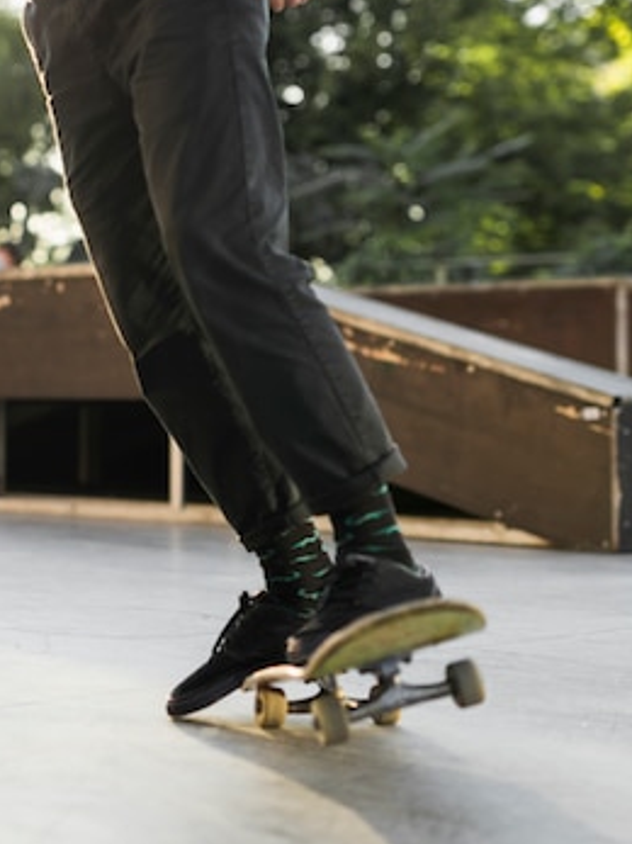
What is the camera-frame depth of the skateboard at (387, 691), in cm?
235.7
